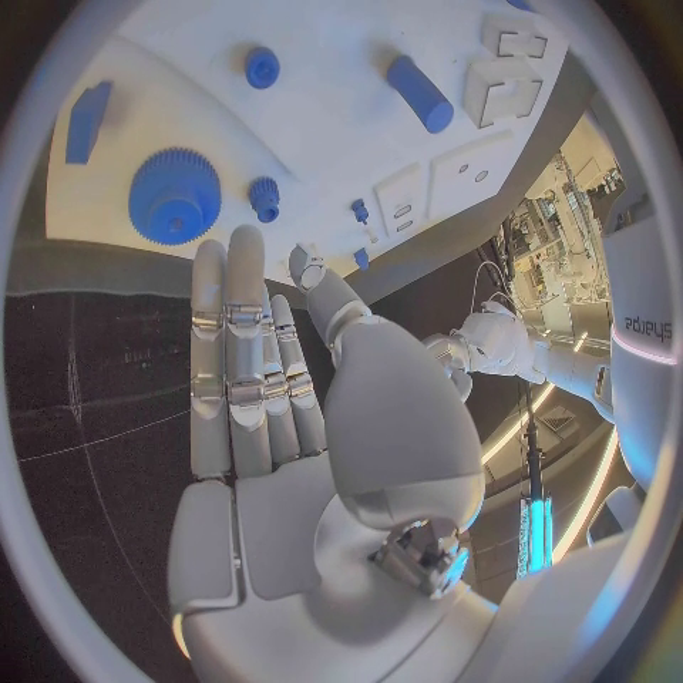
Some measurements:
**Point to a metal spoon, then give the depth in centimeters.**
The camera can't see the metal spoon from here.

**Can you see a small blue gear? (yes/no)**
Yes.

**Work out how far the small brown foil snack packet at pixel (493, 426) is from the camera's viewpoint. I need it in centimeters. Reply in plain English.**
I don't see a small brown foil snack packet.

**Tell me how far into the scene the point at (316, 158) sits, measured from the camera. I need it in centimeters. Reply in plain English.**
11.0 centimeters, roughly.

